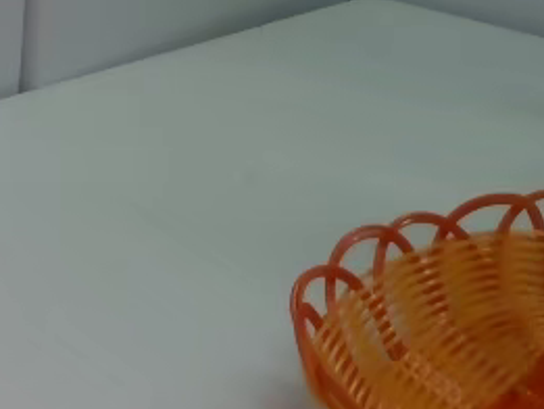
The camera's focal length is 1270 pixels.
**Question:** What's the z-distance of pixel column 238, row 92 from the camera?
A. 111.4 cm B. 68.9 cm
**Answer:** B

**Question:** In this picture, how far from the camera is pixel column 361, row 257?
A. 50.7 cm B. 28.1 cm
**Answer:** A

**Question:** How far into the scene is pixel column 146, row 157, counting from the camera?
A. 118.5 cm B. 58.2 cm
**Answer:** B

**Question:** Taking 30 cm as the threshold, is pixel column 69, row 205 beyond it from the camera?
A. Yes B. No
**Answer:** A

